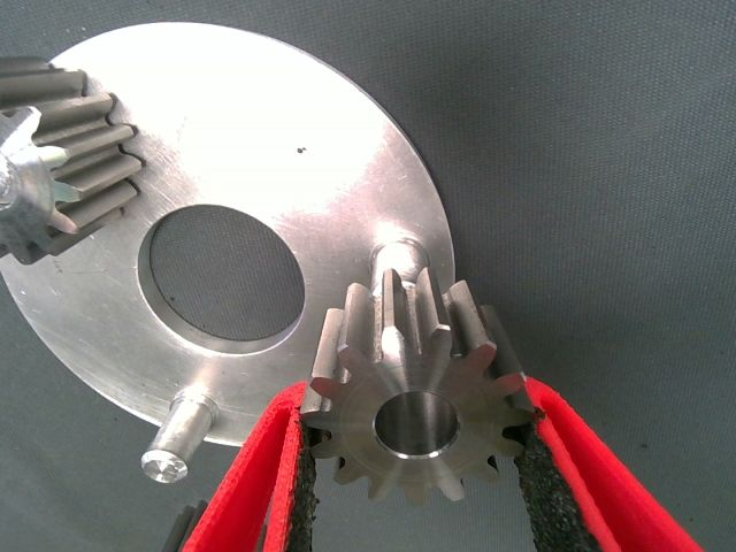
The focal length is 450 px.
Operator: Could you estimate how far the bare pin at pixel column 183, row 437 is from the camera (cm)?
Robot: 13.8 centimetres
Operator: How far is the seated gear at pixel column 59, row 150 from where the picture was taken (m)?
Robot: 0.085 metres
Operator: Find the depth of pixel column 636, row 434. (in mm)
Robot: 157 millimetres
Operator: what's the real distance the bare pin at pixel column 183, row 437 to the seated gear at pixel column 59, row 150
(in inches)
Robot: 3.6 inches
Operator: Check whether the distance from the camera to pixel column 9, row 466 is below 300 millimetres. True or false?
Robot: True
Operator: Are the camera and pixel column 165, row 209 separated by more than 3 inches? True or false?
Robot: True
